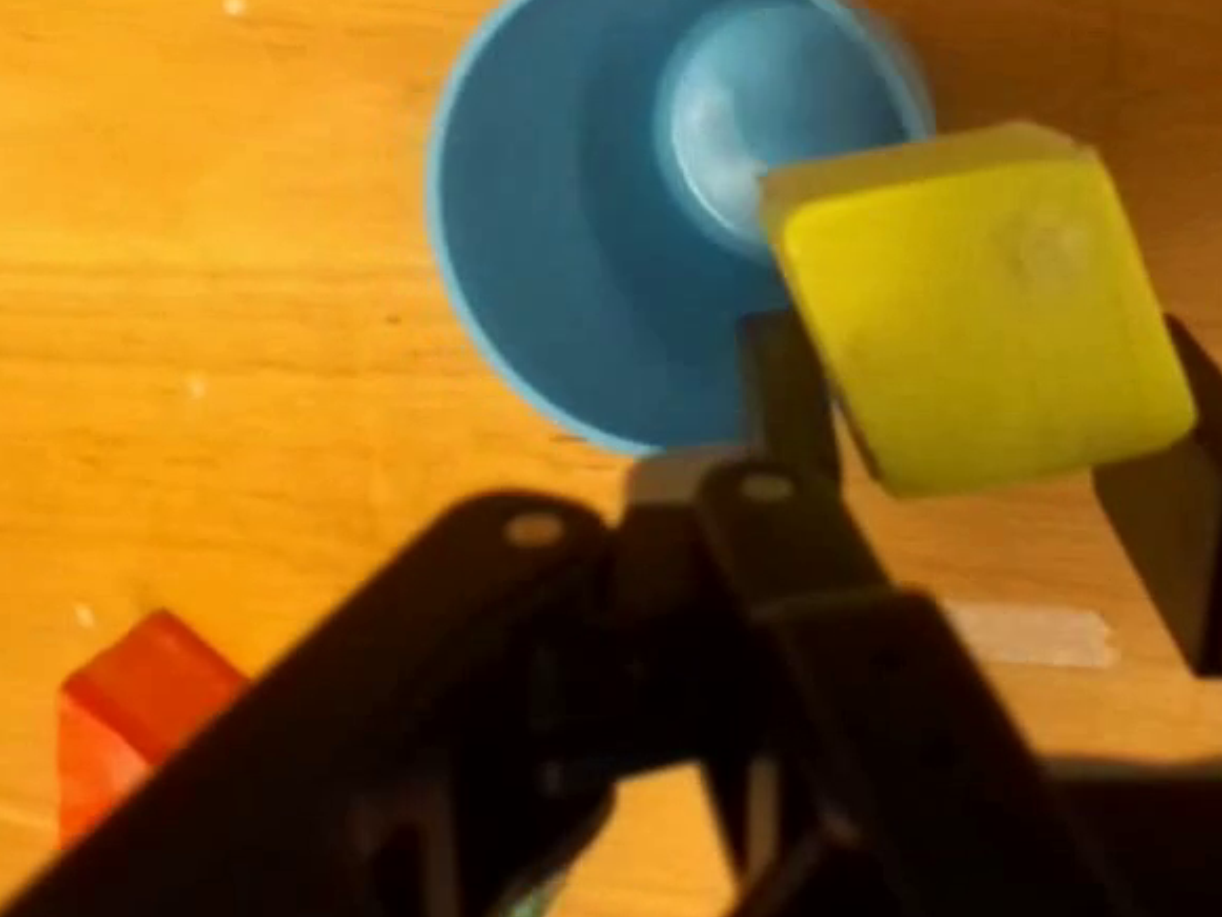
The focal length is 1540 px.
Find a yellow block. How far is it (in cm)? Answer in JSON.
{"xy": [958, 255], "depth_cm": 14.5}
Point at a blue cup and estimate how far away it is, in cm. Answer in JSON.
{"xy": [667, 70], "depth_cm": 28.6}
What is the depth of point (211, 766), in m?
0.092
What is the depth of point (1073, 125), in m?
0.281
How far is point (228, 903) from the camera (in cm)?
8.2
